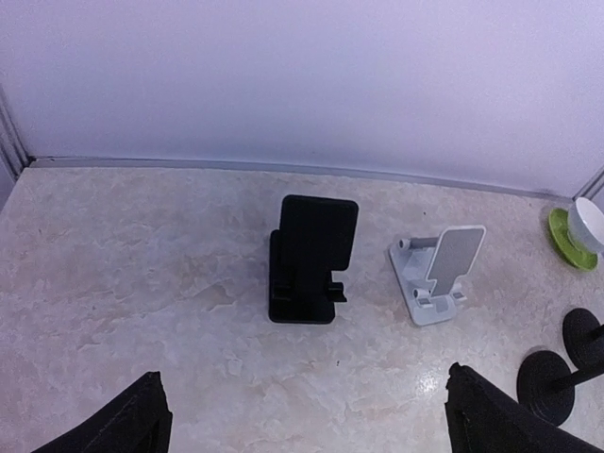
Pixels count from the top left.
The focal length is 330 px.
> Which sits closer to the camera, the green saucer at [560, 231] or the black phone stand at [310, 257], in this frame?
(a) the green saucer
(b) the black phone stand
b
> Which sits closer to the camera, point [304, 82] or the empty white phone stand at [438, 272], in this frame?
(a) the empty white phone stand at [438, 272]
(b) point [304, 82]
a
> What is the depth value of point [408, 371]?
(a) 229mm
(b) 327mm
b
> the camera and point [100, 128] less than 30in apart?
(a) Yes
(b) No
a
